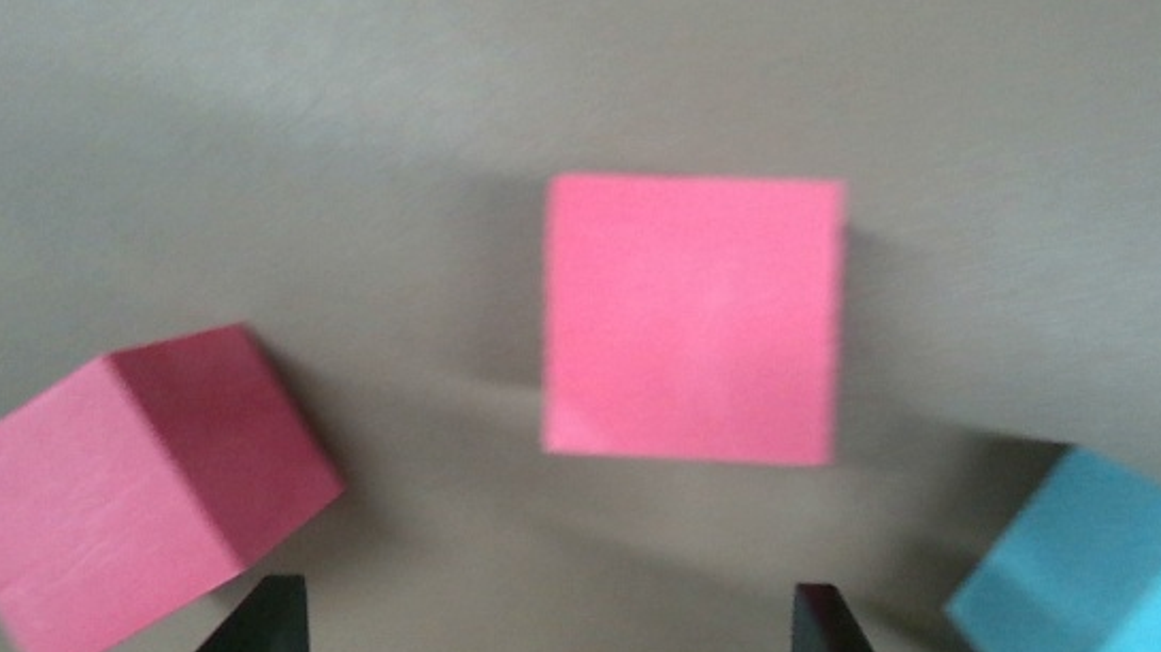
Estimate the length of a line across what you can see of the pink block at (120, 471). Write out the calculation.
Physical size ≈ 5.7 cm
Opposite edges: (62, 382), (199, 593)
Size in the image = √((199 - 62)² + (593 - 382)²) = 252 px
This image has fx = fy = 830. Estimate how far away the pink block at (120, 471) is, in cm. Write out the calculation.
Distance from the camera = focal length × physical size / size in the image = 830 × 5.7 / 252 = 18.8 cm
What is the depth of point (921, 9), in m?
0.216
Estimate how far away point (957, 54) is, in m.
0.217
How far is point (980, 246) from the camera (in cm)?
22.1
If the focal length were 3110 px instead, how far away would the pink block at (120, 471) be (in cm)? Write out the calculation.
Distance from the camera = focal length × physical size / size in the image = 3110 × 5.7 / 252 = 70.3 cm
